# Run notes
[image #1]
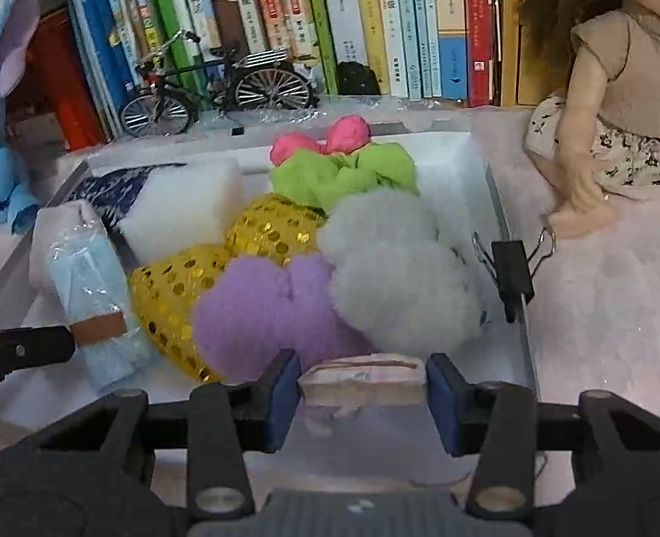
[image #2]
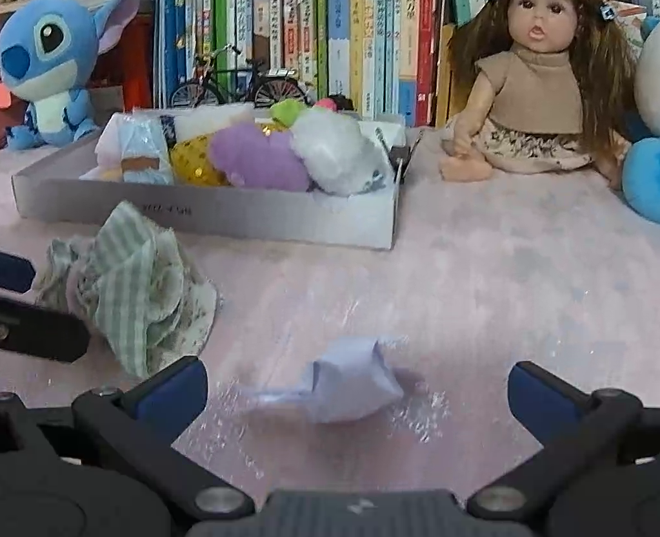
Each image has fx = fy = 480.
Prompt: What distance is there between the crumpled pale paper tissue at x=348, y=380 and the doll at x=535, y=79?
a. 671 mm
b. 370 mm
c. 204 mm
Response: b. 370 mm

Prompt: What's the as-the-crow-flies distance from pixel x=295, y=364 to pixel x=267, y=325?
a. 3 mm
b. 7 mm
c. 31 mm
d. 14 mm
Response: c. 31 mm

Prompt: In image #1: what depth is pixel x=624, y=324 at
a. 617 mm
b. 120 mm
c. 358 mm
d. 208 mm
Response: d. 208 mm

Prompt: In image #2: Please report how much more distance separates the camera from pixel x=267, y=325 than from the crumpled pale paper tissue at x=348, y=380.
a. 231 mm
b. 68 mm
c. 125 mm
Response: b. 68 mm

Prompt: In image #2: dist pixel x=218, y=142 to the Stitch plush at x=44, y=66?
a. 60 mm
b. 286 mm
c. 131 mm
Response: b. 286 mm

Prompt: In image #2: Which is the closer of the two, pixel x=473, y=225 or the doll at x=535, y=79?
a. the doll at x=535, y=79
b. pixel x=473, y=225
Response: b. pixel x=473, y=225

